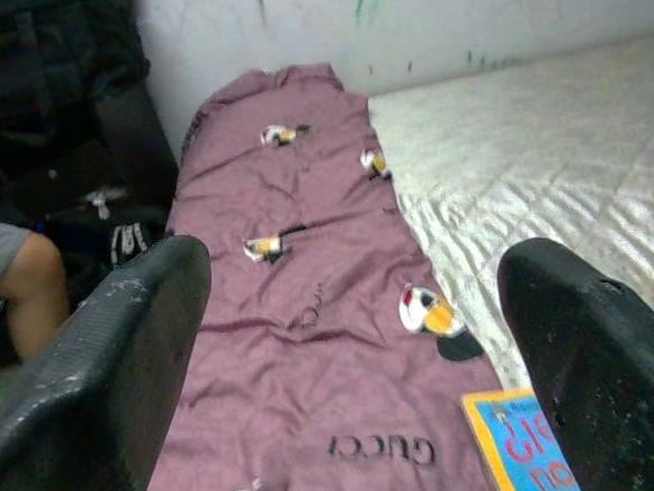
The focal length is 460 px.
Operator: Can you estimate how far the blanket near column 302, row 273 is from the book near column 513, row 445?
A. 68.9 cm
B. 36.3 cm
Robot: B. 36.3 cm
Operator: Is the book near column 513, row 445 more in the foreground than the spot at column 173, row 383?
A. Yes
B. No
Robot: B. No
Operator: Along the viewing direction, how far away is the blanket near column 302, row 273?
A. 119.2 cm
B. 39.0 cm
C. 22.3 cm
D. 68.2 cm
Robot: D. 68.2 cm
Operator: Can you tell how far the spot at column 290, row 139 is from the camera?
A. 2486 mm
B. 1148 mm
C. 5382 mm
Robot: B. 1148 mm
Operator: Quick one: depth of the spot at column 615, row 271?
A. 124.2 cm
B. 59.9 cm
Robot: B. 59.9 cm
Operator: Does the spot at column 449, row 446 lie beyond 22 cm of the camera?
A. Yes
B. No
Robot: A. Yes
